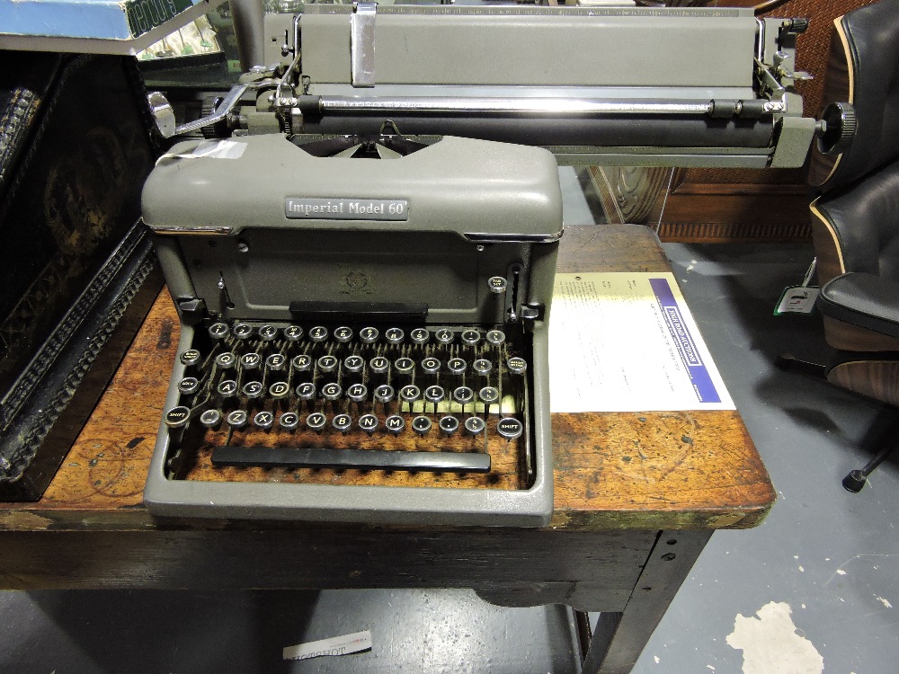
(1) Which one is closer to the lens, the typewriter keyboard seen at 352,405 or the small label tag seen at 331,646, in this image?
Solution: typewriter keyboard
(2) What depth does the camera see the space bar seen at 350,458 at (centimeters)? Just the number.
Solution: 49.8
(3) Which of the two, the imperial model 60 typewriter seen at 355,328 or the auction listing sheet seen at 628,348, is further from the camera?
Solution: auction listing sheet
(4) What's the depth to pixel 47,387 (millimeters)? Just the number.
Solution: 520
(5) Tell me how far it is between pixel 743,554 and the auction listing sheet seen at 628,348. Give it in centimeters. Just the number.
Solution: 39.6
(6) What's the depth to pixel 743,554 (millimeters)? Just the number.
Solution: 869
